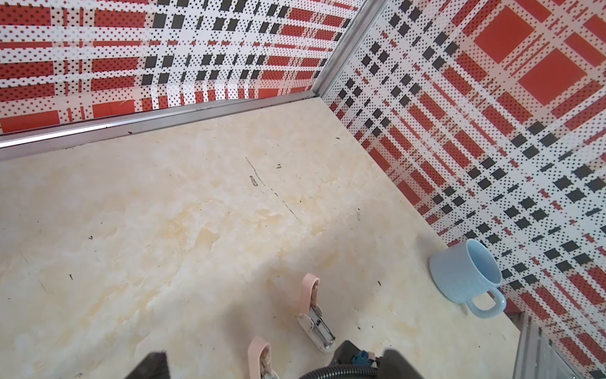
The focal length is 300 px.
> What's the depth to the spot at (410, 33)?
approx. 732 mm
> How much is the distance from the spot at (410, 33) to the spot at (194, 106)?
approx. 520 mm
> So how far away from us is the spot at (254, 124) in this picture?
approx. 623 mm
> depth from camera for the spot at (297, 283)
approx. 459 mm
